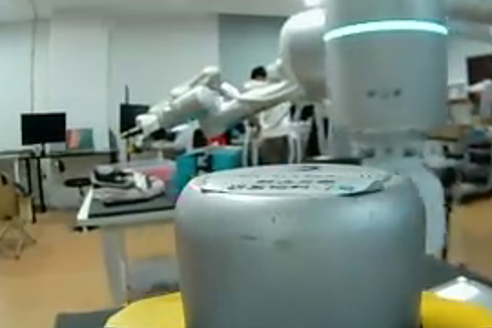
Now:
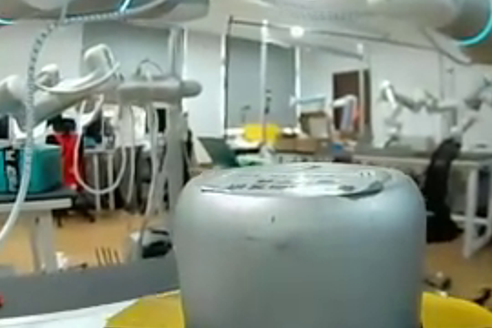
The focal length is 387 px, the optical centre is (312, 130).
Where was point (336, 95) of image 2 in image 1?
[471, 80]
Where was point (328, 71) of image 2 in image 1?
[463, 56]
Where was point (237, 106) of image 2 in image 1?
hidden
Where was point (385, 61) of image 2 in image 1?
out of view
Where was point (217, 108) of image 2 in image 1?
hidden
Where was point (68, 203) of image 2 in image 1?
hidden
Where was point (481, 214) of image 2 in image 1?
out of view
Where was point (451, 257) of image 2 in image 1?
out of view
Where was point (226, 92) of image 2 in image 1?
hidden
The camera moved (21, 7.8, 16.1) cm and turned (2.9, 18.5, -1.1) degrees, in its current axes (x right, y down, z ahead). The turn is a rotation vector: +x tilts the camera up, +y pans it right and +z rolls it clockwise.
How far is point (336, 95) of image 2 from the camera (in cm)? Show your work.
Same point in image 1: (471, 80)
Lens distortion: too large to triangulate
Depth ≈ 515.5 cm
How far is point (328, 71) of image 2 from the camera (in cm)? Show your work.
Same point in image 1: (463, 56)
Lens distortion: too large to triangulate
Depth ≈ 518.0 cm
